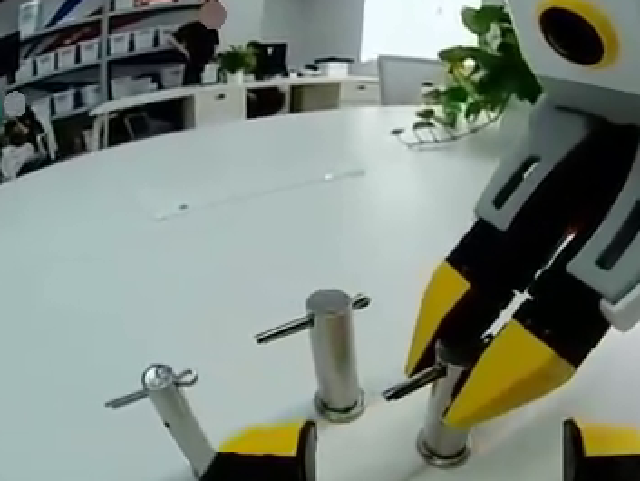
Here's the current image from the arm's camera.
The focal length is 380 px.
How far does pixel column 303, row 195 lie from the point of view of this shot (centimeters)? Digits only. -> 46.2
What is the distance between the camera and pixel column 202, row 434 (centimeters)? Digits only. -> 14.0
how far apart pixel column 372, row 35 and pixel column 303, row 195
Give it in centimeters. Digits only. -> 433.6
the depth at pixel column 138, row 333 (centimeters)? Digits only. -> 24.4
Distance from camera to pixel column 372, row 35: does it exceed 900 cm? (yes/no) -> No.
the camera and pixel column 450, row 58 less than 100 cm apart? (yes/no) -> Yes.
